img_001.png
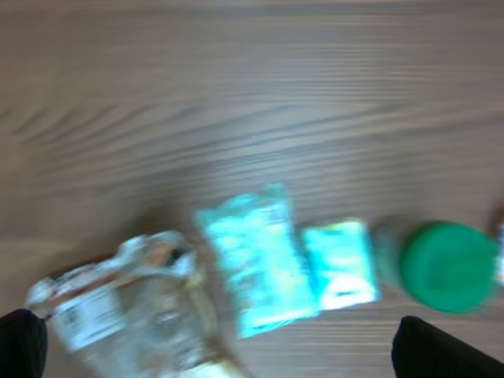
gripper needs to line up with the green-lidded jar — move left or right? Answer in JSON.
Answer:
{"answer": "right"}
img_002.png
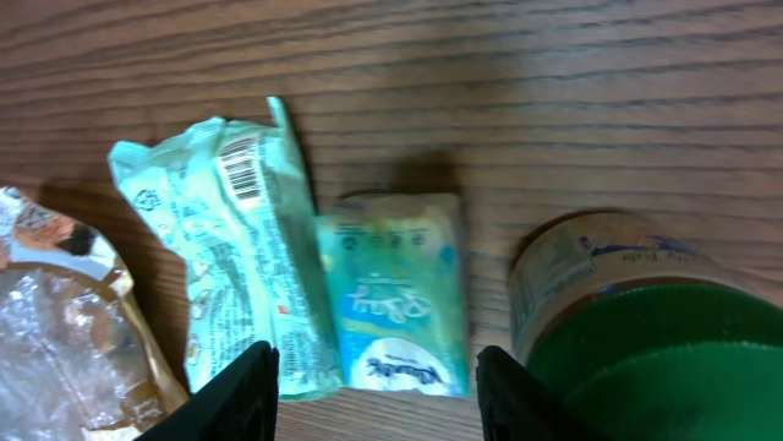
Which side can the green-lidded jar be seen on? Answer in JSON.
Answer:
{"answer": "right"}
